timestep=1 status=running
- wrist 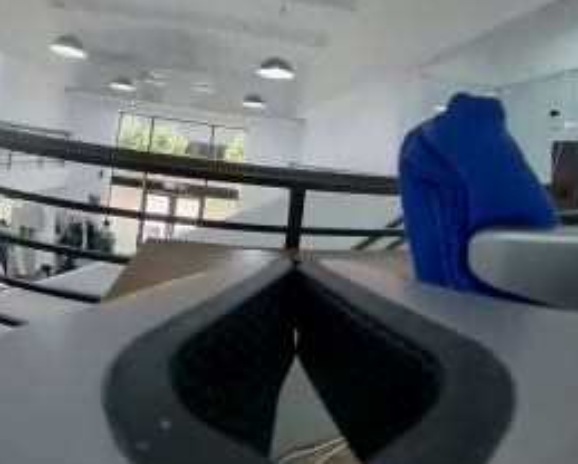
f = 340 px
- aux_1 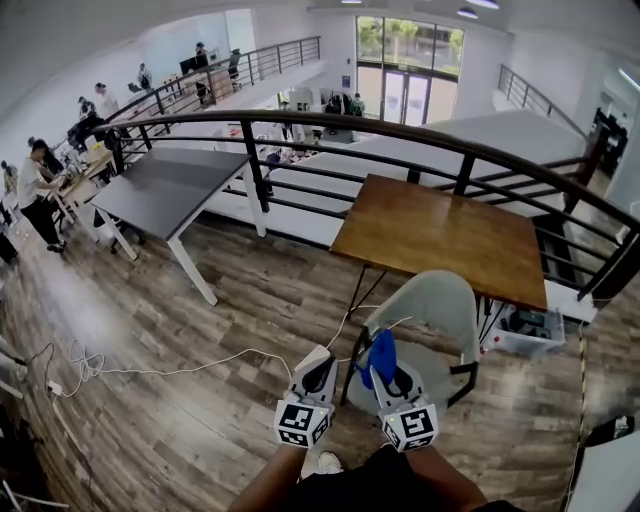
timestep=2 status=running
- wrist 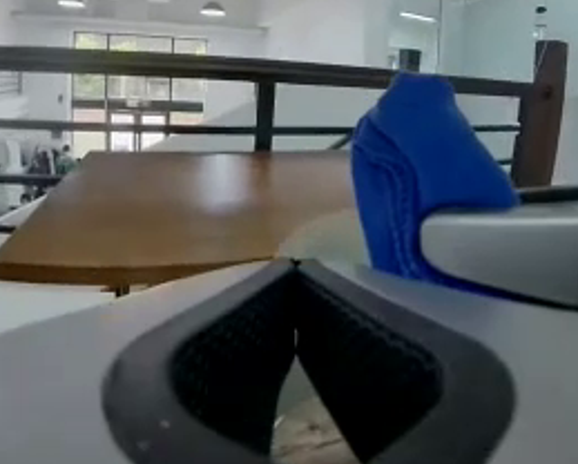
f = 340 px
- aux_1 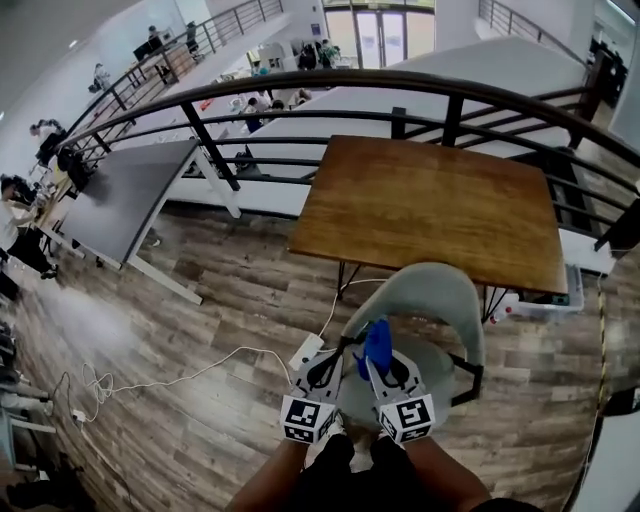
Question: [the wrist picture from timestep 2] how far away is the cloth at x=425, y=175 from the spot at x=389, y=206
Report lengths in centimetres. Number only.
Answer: 2

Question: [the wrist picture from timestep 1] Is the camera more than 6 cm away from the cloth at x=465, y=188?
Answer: yes

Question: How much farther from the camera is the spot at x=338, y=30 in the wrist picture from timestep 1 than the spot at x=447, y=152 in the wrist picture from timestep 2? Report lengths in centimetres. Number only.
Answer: 447

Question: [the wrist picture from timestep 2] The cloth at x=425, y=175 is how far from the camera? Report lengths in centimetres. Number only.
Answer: 13

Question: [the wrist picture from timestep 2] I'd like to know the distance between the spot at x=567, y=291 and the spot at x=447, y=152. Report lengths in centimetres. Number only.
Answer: 7

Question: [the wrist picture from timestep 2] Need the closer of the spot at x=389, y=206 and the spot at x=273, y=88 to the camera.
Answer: spot at x=389, y=206

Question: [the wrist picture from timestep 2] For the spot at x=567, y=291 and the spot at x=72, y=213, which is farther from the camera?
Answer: spot at x=72, y=213

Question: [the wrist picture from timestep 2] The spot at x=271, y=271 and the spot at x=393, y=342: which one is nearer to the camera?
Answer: spot at x=393, y=342

